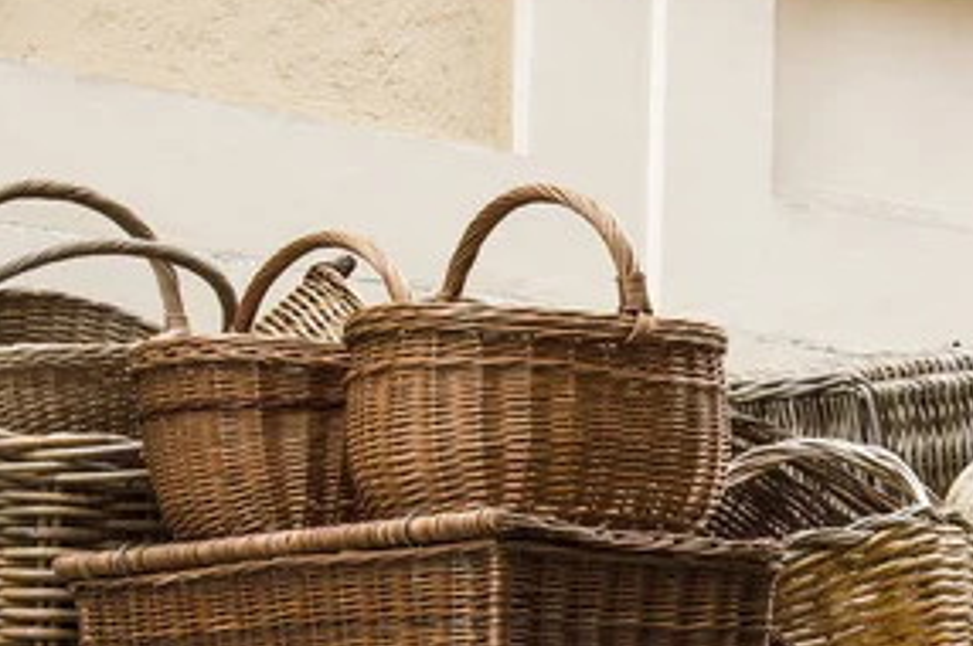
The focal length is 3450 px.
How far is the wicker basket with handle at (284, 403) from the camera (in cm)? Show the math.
Edge pixels: (301, 236), (301, 529)
Real size ≈ 31.5 cm
Apparent size = 529 - 236 = 293 px
Distance from the camera = focal length · real size / apparent size = 3450 · 31.5 / 293 = 370.9 cm
